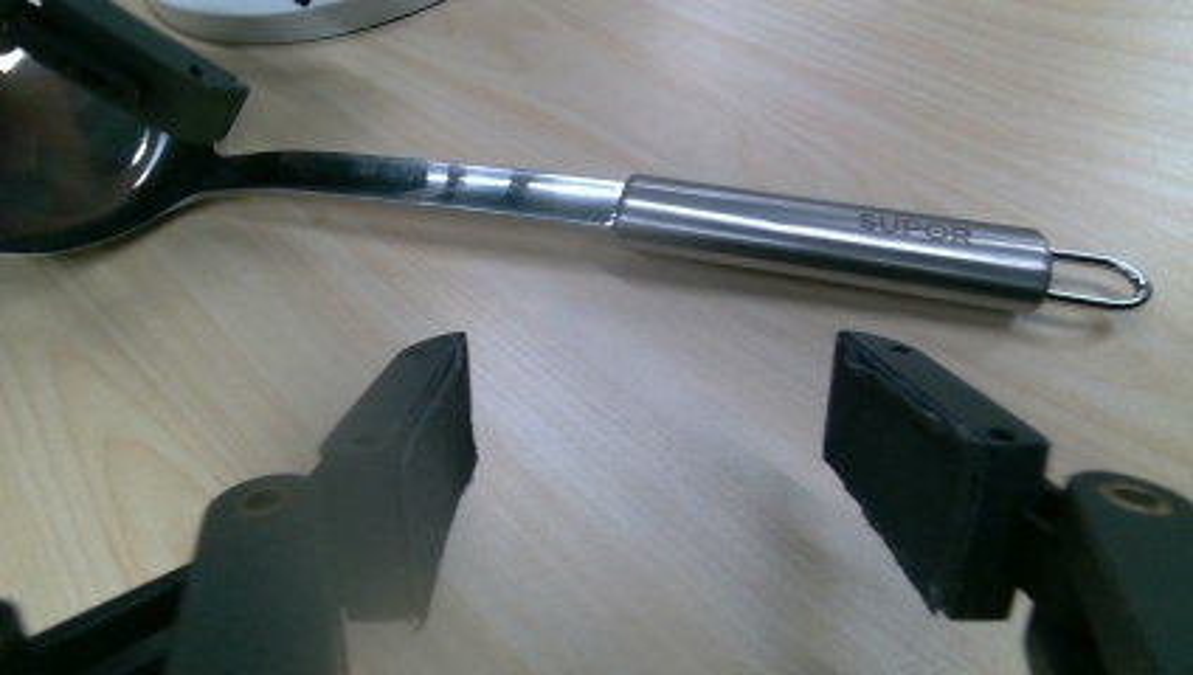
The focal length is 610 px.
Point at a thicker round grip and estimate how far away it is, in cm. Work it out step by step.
Pixel: (963, 260)
Edge pixels: (617, 212), (1049, 274)
Span in pixels = √((1049 − 617)² + (274 − 212)²) = 436 px
Actual span ≈ 9.8 cm
Depth = focal length × actual span ÷ span in pixels = 610 × 9.8 ÷ 436 = 13.7 cm
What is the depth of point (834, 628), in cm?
11.6
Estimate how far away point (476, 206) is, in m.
0.173
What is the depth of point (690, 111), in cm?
19.2
